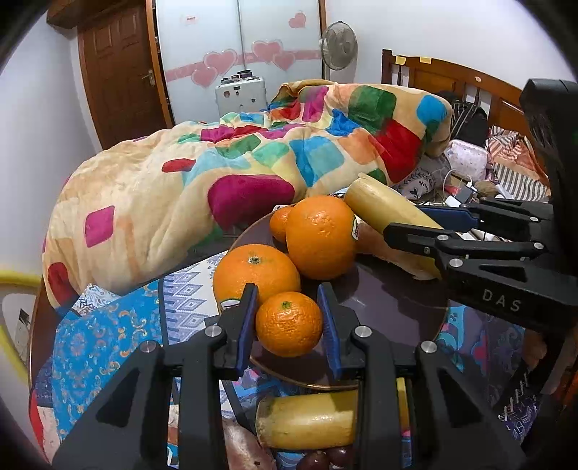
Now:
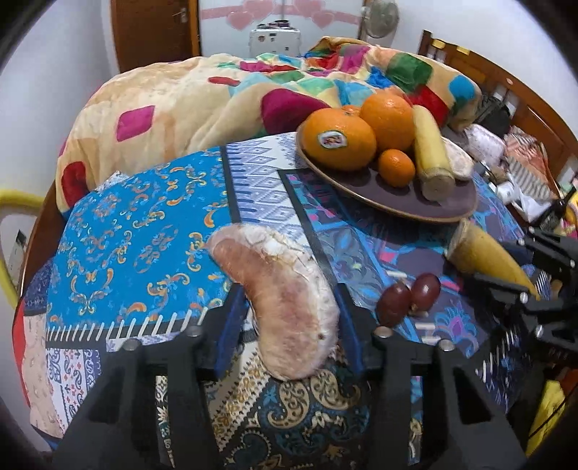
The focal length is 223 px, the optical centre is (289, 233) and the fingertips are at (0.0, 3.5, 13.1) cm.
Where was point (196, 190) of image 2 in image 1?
[139, 342]
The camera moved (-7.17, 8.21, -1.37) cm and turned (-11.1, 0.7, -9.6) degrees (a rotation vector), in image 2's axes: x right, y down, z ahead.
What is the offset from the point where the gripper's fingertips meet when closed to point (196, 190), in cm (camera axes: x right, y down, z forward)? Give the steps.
Same point in image 1: (139, 342)
Lens distortion: too large to triangulate
Depth by eye ≈ 17.7 cm
Right of the camera ≈ -8.0 cm
Down from the camera ≈ -3.7 cm
Offset = (right, down, depth) − fingertips = (-8.0, -3.7, 17.7) − (0.0, 3.5, 13.1) = (-8.0, -7.2, 4.6) cm
If I closed now, would that point be between the fingertips? no
